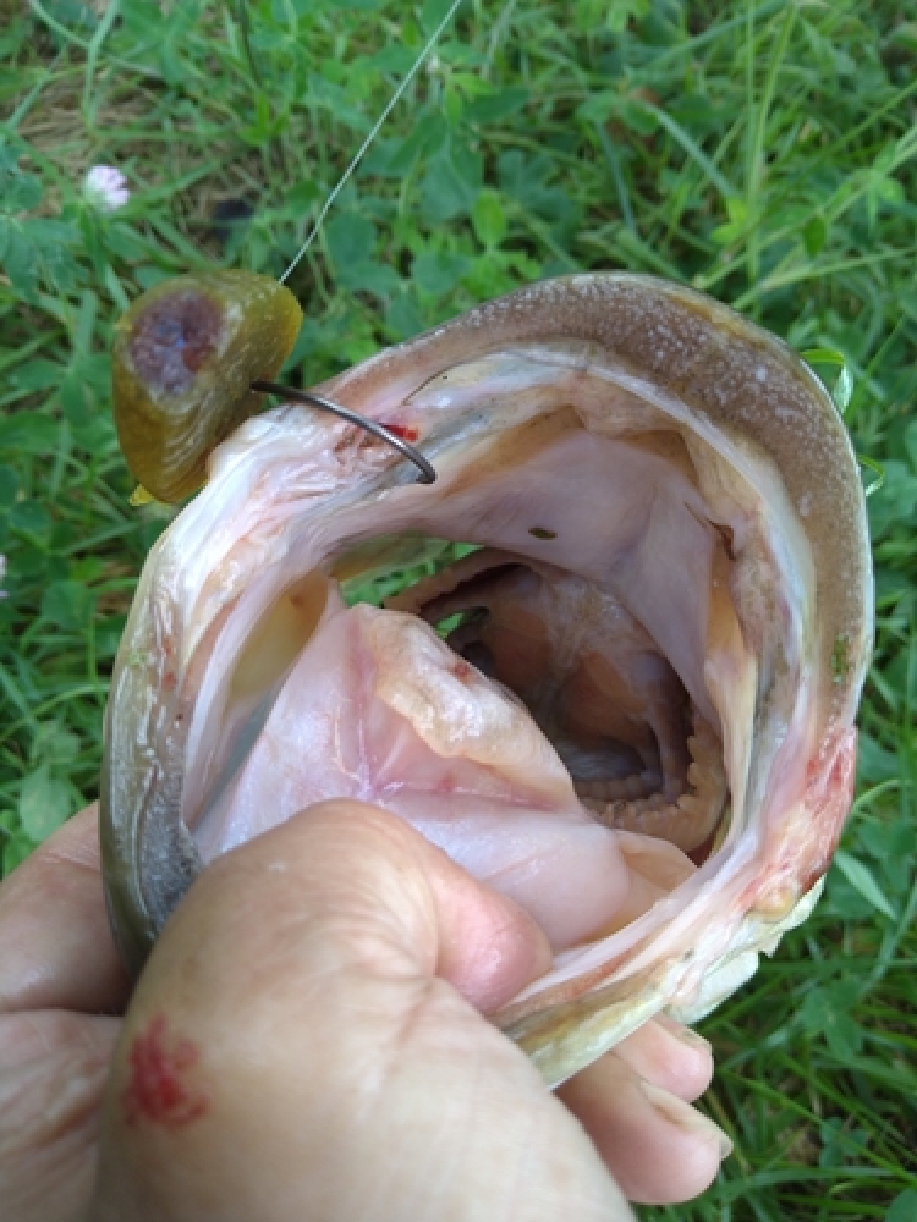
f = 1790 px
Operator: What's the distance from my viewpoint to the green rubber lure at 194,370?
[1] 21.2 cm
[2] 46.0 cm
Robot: [1] 21.2 cm
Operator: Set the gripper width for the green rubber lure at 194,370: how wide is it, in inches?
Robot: 0.8 in.
